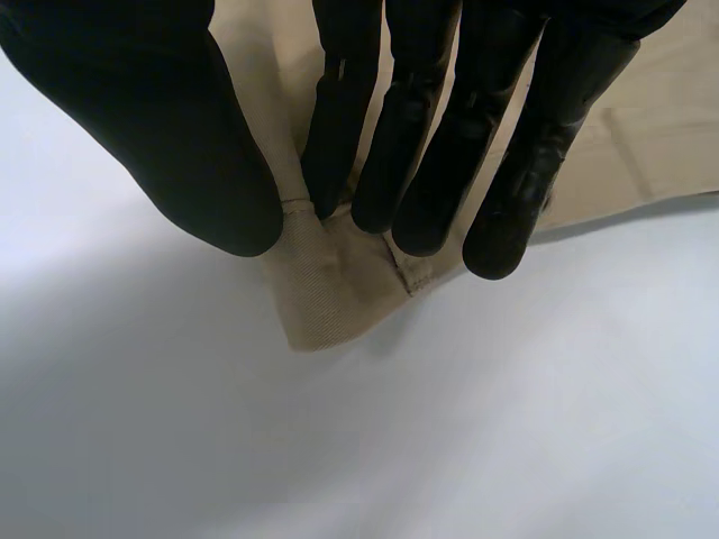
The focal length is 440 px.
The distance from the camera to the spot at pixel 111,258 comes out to 14.3 cm.
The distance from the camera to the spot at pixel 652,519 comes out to 19.3 cm.
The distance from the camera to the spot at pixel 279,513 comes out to 13.7 cm.
